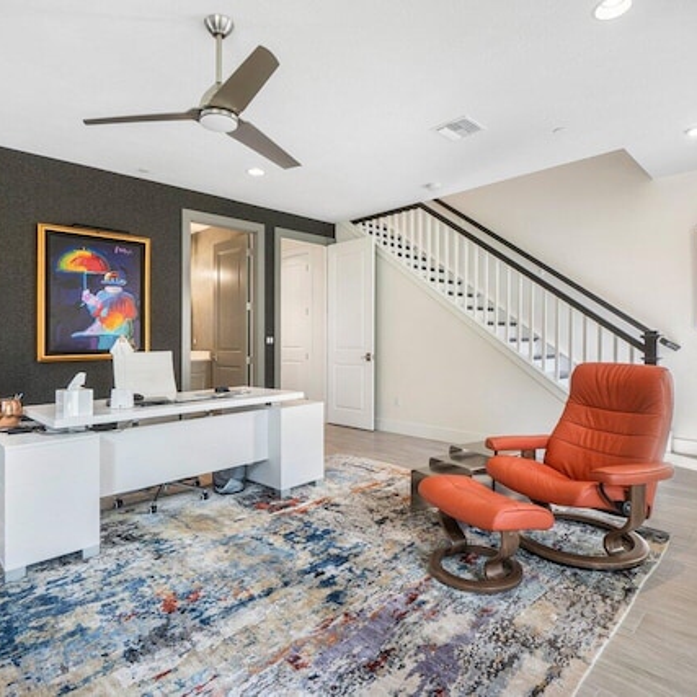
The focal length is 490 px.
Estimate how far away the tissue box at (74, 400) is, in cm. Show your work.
Edge pixels: (55, 402), (93, 402)
True span: about 20.3 cm
Apparent span = 93 - 55 = 38 px
Distance from the camera = focal length * true span / apparent span = 490 * 20.3 / 38 = 261.8 cm
